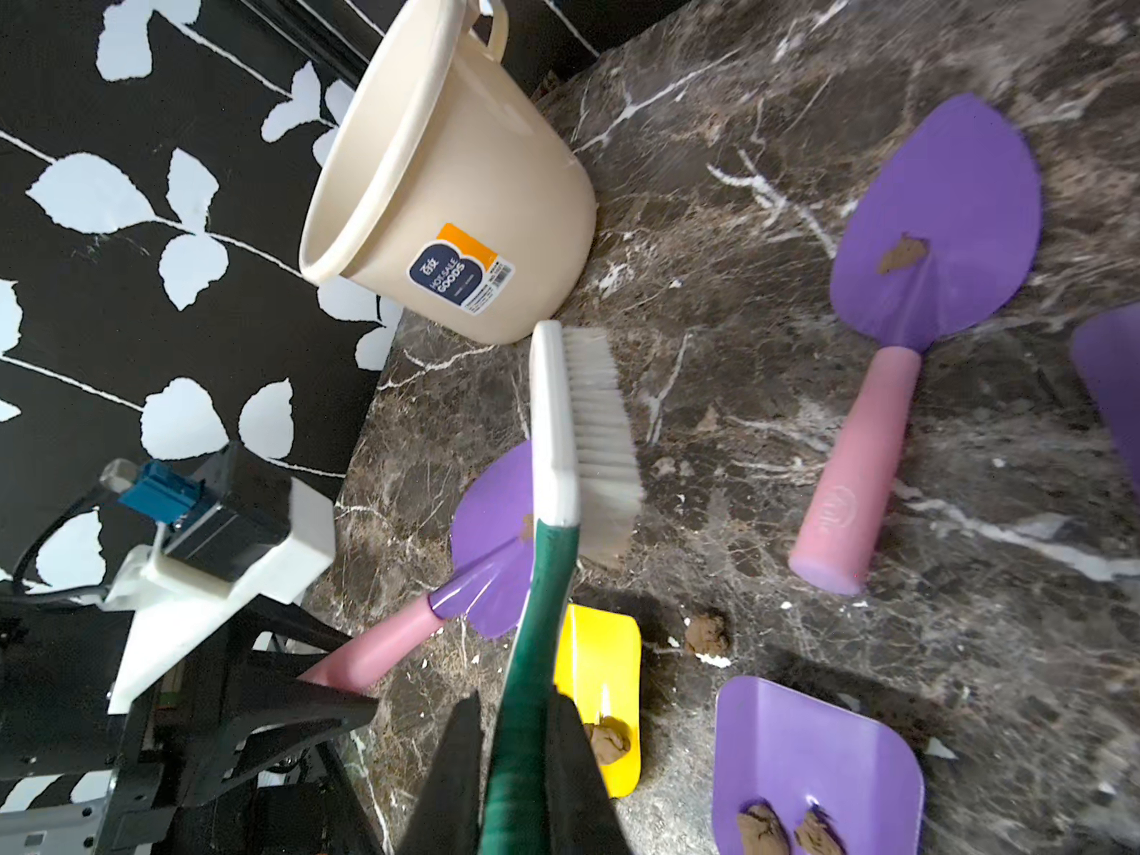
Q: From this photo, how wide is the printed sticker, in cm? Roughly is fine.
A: 6 centimeters.
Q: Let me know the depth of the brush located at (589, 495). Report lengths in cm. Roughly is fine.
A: 12 centimeters.
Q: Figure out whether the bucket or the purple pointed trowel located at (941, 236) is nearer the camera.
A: The purple pointed trowel.
